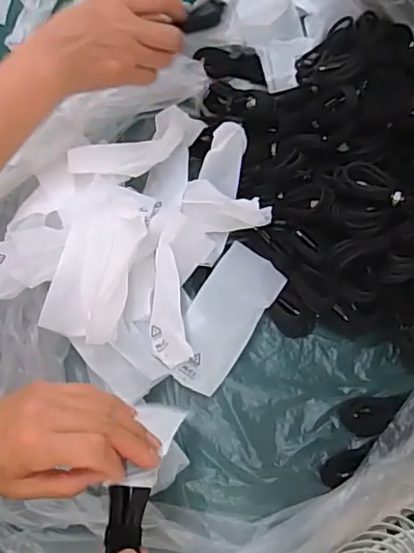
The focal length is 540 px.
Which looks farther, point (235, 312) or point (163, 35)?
point (235, 312)

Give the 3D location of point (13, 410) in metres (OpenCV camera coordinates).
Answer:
(-0.117, 0.082, 0.318)

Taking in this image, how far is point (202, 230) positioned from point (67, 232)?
12.6 cm

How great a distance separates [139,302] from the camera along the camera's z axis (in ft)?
1.670

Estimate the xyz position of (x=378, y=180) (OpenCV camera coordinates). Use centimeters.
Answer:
(14.8, -8.1, 48.1)

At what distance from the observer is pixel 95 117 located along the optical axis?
0.544 meters

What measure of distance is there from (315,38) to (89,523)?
0.506 metres

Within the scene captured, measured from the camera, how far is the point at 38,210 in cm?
49.9

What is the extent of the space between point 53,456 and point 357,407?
0.954 feet

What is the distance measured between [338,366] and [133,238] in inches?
8.88

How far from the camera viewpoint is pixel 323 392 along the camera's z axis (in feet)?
1.633

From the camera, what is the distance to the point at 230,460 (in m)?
0.477

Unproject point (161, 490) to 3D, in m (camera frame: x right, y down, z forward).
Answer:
(-0.041, 0.190, 0.464)

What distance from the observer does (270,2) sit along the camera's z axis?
1.912 feet

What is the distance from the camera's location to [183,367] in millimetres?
492

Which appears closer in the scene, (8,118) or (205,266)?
(8,118)

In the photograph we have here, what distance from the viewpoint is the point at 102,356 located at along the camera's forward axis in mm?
479

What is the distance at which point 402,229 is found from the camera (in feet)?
1.572

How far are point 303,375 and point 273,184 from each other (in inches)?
7.24

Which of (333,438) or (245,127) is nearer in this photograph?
(333,438)

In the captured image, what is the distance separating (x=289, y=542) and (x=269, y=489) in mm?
54
